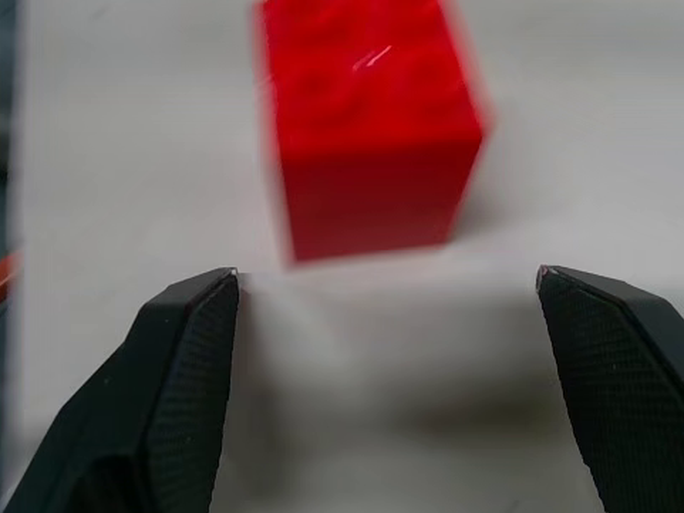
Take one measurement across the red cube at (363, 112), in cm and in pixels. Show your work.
Physical span ≈ 3.0 cm
Edges: (270, 124), (479, 99)
Apparent span = √((479 − 270)² + (124 − 99)²) = 210 px
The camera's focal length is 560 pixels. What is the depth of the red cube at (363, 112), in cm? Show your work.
Distance from the camera = focal length × physical span ÷ apparent span = 560 × 3.0 ÷ 210 = 8.0 cm
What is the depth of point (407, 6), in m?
0.09
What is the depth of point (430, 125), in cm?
7.8
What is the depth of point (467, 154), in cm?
8.1
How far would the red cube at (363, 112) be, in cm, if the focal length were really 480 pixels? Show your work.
Distance from the camera = focal length × physical span ÷ apparent span = 480 × 3.0 ÷ 210 = 6.9 cm
